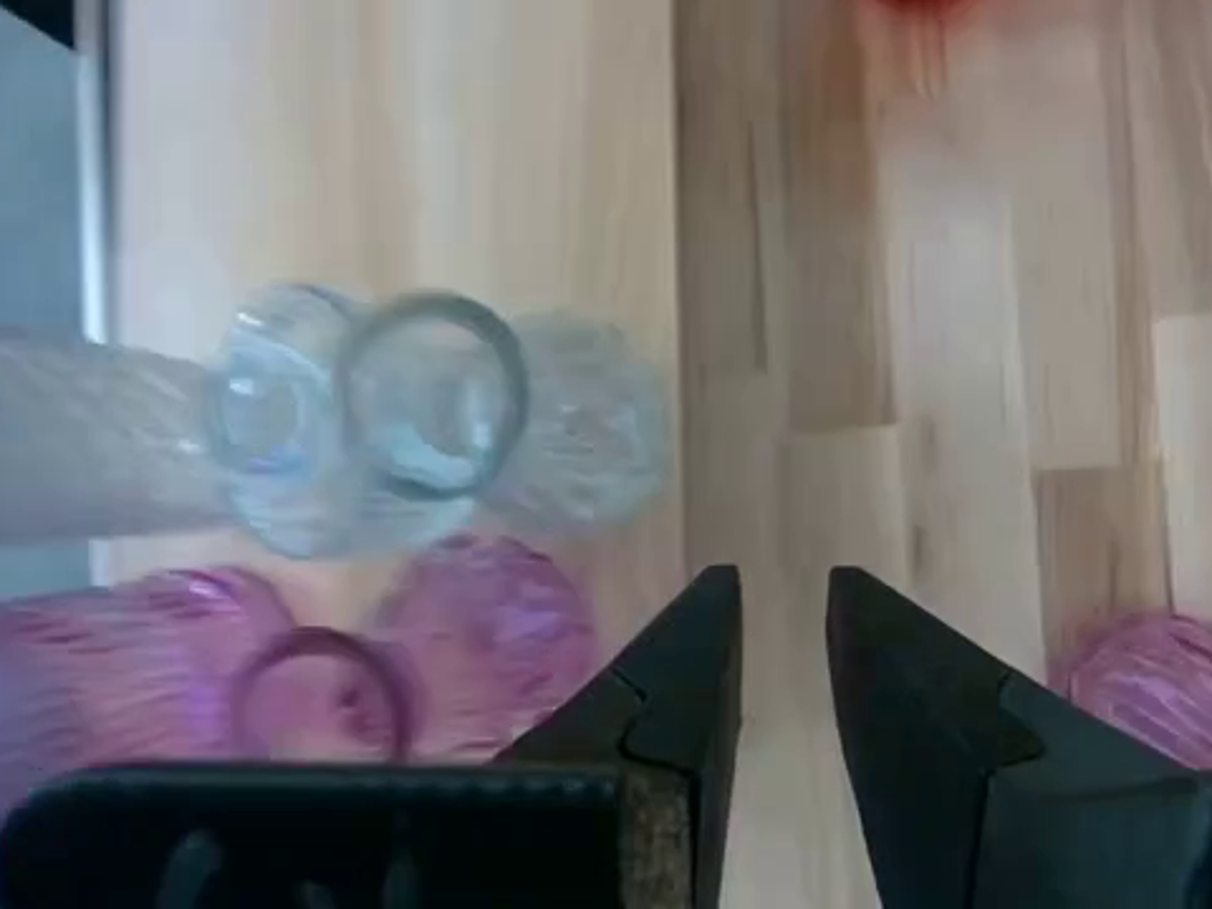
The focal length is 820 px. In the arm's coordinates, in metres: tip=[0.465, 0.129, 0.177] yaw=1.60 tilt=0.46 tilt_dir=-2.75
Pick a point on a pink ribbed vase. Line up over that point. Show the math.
Pink ribbed vase: pixel (1165, 672)
Where the gripper would land: (840, 554)
Gap right in the picture: about 0.105 m
Gap up in the picture: about -0.038 m
Picture right, in the arm's axes = (cos(yaw), sin(yaw)) = (cos(1.60), sin(1.60)) = (-0.029, 1.000)
Picture up, in the arm's axes = (-sin(yaw), cos(yaw)) = (-1.000, -0.029)
Move = gap right * picture right + gap up * picture up = 0.105 * (-0.029, 1.000) + (-0.038) * (-1.000, -0.029) = (0.035, 0.106) m
Target = tip + move = (0.465, 0.129) + (0.035, 0.106) = (0.500, 0.235) m
Length of the move = sqrt(0.035^2 + 0.106^2) = 0.112 m
Lined up already (within 0.02 m)? 0.112 >= 0.02, so no
